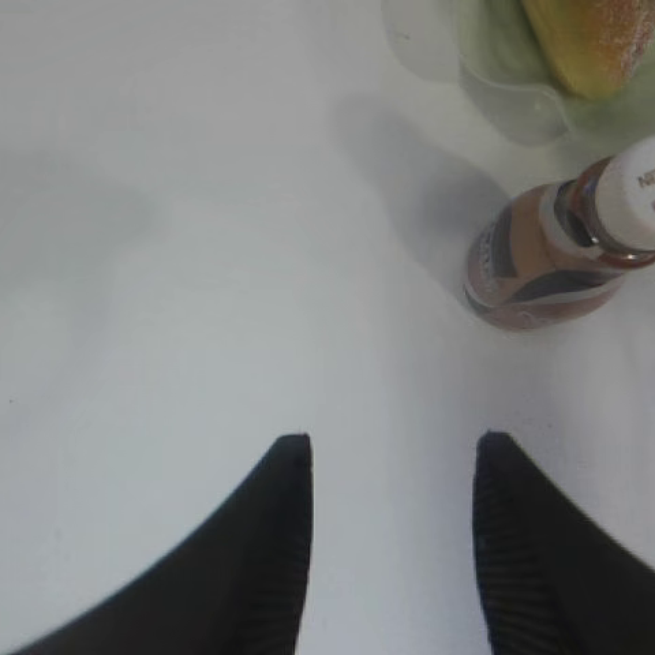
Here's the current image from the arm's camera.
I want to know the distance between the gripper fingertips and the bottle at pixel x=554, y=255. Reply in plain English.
The bottle at pixel x=554, y=255 lies roughly 15 centimeters from the fingertips.
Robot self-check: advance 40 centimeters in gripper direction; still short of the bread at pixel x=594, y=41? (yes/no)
No.
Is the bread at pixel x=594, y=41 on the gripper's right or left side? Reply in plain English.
Horizontally, the bread at pixel x=594, y=41 is offset from the gripper to the right.
